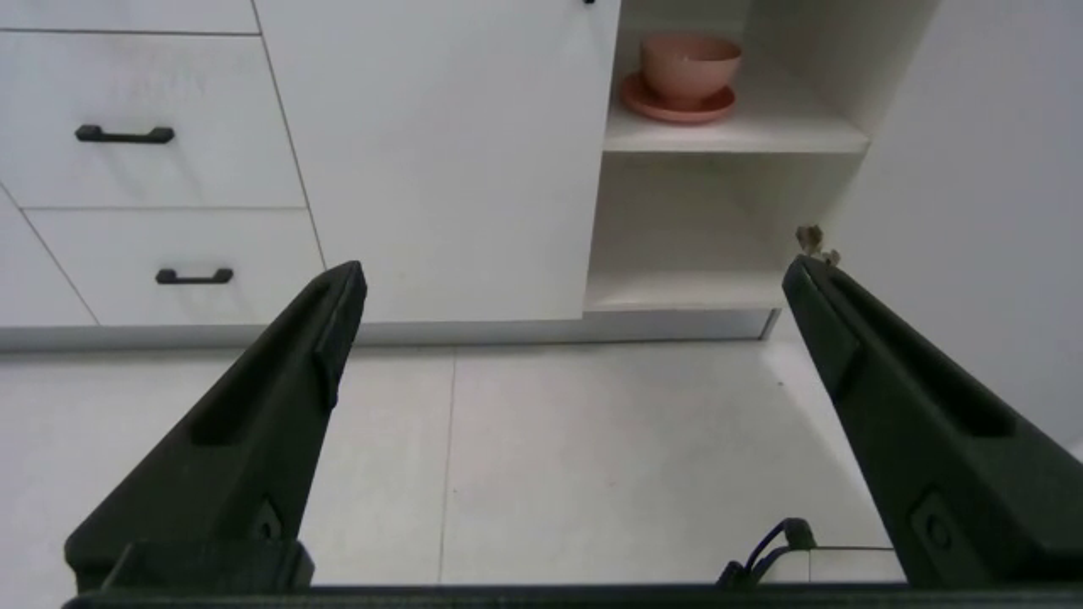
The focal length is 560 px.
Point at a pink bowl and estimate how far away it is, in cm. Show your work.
Position in the image: (679, 65)
Opposite edges: (642, 71), (735, 71)
Size in the image = 735 − 642 = 93 px
Actual size ≈ 12.8 cm
Distance = focal length × actual size / size in the image = 560 × 12.8 / 93 = 77.1 cm
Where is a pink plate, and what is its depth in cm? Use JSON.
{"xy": [640, 100], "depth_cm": 79.9}
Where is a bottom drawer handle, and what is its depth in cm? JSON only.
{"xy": [166, 278], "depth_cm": 79.6}
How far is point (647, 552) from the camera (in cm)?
73.6
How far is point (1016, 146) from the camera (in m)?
0.58
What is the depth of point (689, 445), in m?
0.86
